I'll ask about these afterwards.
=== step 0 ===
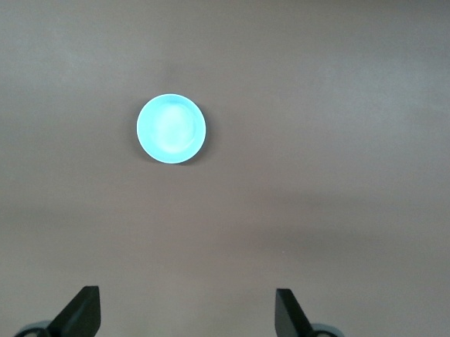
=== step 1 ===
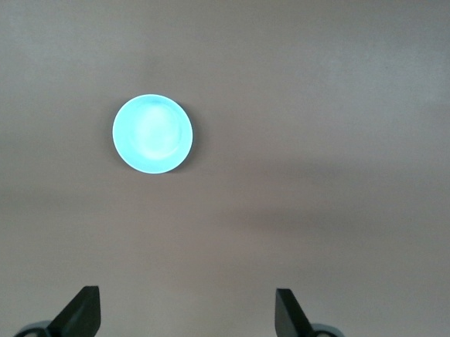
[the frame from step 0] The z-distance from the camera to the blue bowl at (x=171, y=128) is 55.9 cm.
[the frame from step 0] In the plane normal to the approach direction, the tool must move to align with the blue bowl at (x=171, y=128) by 5.8 cm to the left and 12.1 cm up.
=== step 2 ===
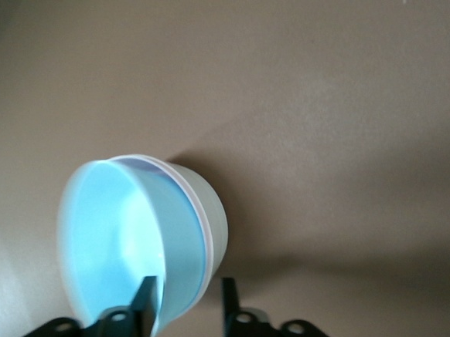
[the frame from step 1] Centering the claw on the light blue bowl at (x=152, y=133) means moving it 8.0 cm to the left and 10.7 cm up.
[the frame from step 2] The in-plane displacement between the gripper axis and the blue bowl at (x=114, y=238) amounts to 6.5 cm to the left and 0.9 cm up.
